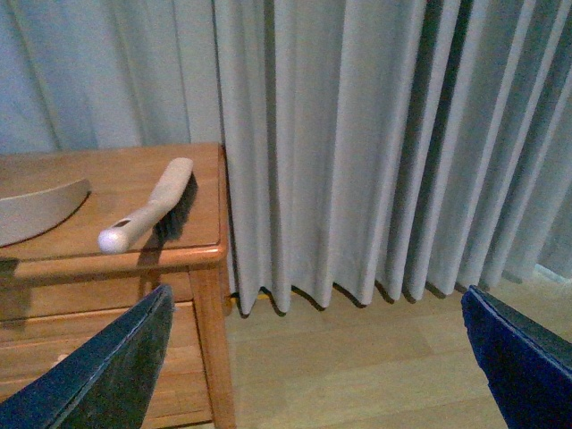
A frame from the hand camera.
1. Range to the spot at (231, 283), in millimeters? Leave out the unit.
964
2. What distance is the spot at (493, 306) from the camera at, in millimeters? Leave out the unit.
89
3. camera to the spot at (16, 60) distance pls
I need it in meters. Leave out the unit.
0.643
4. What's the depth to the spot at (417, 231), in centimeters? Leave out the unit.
102.4
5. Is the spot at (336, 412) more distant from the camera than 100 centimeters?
no
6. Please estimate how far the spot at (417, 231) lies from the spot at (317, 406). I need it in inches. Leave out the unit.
21.4
